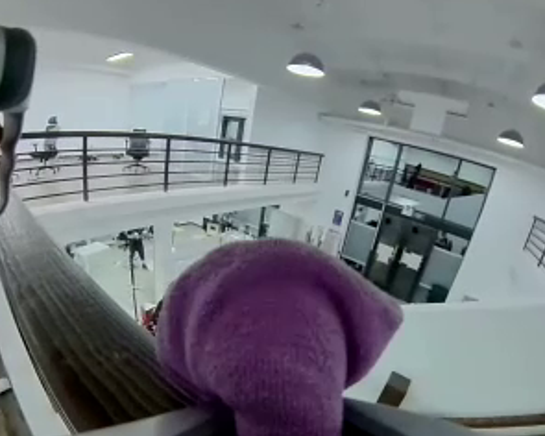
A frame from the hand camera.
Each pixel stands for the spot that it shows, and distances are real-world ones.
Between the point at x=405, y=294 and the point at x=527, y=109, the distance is 5.431 metres.
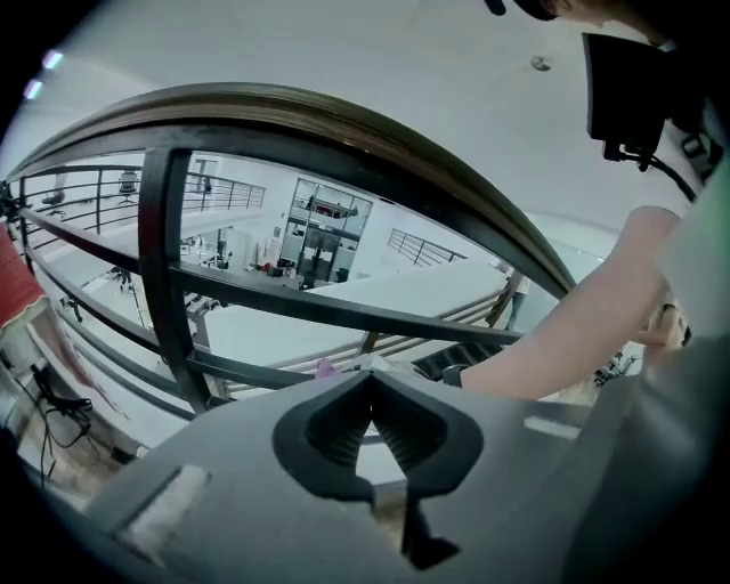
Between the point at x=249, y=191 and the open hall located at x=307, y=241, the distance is 3.144 metres.
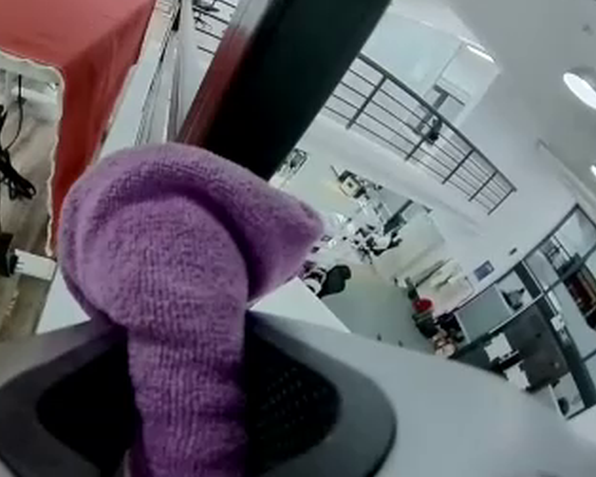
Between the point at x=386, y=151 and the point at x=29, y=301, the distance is 4.226 metres.
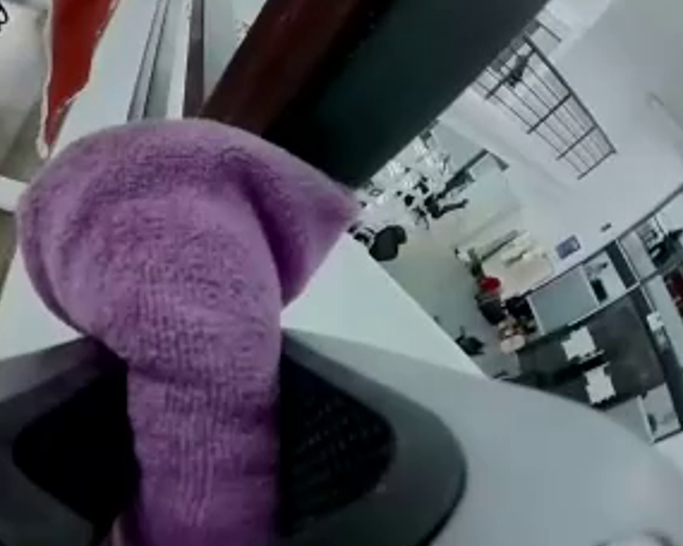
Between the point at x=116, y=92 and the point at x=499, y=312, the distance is 7.485 metres.
